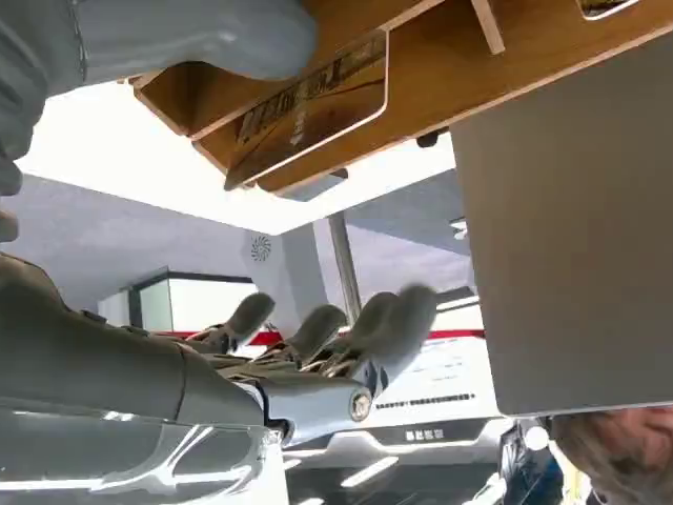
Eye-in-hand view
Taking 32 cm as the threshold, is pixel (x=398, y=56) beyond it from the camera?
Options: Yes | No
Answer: No
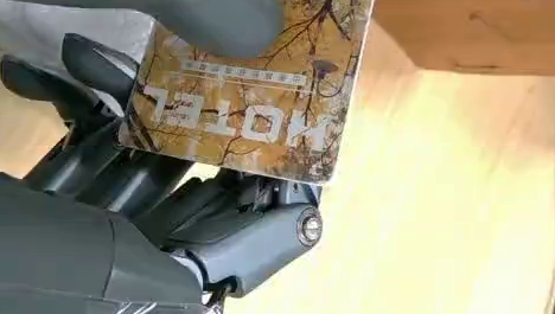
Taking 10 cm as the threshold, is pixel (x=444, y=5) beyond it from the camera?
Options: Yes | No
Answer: Yes
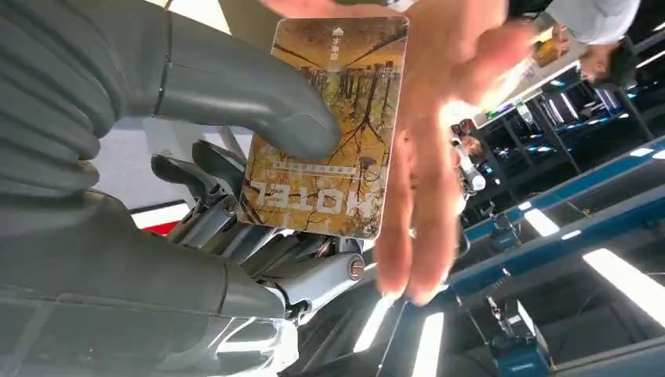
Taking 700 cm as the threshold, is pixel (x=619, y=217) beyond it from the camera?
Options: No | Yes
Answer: No
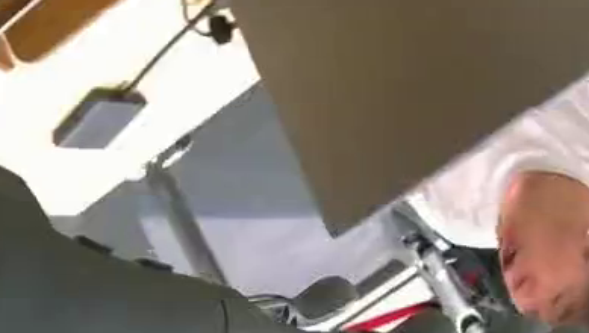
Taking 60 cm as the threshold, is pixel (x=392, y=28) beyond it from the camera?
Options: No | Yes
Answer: No
